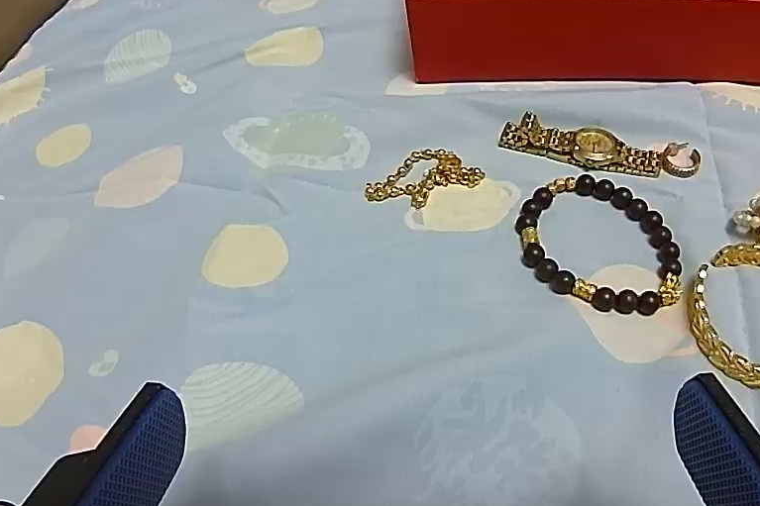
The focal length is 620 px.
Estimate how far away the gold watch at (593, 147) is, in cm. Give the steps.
Physical size ≈ 8.8 cm
Edge pixels: (502, 129), (697, 169)
Size in the image = √((697 - 502)² + (169 - 129)²) = 199 px
Depth = focal length · physical size / size in the image = 620 · 8.8 / 199 = 27.4 cm
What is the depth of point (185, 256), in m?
0.232
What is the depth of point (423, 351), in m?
0.199
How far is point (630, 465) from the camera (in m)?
0.166
